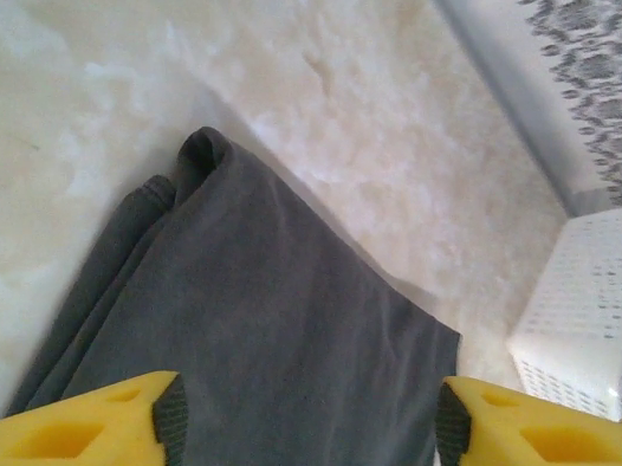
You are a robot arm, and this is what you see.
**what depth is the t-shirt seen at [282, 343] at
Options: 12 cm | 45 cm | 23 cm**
23 cm

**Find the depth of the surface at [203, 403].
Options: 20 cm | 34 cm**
20 cm

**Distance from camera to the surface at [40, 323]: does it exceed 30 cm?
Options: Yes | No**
No

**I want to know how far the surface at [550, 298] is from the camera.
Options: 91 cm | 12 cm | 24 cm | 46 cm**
46 cm

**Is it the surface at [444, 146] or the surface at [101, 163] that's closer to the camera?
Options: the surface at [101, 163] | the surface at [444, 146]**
the surface at [101, 163]

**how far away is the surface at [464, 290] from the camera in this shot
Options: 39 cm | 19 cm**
39 cm

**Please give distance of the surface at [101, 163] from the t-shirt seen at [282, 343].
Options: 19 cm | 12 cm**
12 cm

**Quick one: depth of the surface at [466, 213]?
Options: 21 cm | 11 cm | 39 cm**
39 cm

